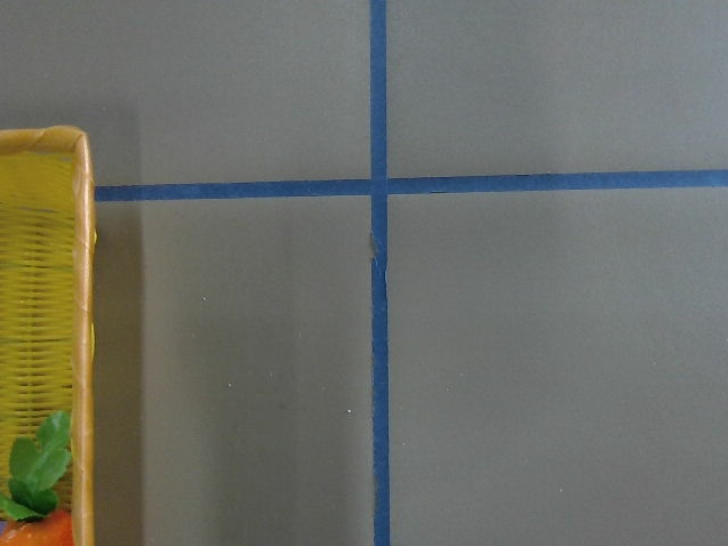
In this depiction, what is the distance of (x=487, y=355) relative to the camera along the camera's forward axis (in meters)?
0.33

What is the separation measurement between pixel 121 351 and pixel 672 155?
1.197 ft

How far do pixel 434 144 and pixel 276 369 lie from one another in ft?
0.57

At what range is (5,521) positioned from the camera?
12.88 inches

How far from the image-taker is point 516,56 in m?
0.33

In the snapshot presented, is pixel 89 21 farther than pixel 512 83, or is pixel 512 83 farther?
pixel 89 21

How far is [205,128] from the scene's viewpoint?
34.2 cm

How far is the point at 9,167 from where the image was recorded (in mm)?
301

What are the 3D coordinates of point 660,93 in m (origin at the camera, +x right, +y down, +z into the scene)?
(0.181, -0.110, 0.321)

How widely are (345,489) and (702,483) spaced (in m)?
0.22

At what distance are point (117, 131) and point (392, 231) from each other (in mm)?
192

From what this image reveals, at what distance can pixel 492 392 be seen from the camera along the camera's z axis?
32.6 centimetres

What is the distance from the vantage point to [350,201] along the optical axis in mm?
335

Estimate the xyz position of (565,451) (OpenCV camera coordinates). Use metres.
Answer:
(0.123, 0.109, 0.322)

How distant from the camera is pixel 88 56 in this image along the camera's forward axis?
13.71 inches

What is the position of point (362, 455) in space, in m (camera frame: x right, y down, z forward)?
(-0.001, 0.114, 0.332)

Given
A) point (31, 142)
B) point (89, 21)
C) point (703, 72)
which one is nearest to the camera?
point (31, 142)

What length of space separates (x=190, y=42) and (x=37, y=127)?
117mm

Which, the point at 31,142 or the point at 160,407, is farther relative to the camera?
the point at 160,407

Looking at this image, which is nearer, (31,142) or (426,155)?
(31,142)

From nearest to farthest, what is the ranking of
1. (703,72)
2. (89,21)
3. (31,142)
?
(31,142) → (703,72) → (89,21)

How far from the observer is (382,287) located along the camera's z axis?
33.3 centimetres

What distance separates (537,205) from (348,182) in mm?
119
